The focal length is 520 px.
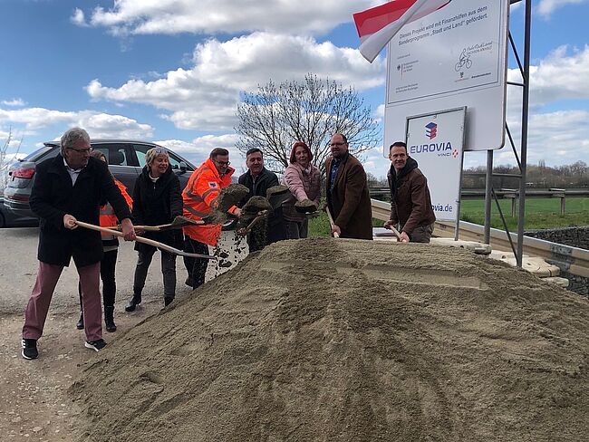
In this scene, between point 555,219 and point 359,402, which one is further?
point 555,219

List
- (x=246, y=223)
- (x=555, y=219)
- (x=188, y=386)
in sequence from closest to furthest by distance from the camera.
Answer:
(x=188, y=386) < (x=246, y=223) < (x=555, y=219)

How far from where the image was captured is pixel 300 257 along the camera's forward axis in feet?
12.7

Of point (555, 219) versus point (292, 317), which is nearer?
point (292, 317)

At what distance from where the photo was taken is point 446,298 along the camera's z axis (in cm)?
336

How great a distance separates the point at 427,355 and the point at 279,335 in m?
0.86

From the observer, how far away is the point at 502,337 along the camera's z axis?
3.11 metres

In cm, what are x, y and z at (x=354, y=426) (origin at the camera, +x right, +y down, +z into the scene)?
(30, 102, 260)

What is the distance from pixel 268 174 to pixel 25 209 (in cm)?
613

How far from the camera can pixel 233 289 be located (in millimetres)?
3943

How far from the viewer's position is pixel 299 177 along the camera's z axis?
5297 millimetres

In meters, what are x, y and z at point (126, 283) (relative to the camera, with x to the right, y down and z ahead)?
(-2.32, 0.86, 7.20)

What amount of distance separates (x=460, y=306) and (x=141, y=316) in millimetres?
3589

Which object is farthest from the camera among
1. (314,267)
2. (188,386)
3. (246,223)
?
(246,223)

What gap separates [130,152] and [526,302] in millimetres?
8201

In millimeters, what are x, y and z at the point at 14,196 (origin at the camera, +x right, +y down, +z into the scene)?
(-5063, -433, 9406)

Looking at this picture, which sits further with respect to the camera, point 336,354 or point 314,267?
point 314,267

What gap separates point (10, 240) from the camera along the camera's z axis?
10.1 meters

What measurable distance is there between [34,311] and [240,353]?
231cm

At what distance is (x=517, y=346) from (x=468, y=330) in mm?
282

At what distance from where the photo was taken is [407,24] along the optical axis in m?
7.35

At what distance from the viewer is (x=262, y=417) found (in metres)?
2.72

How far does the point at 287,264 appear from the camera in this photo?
12.6ft
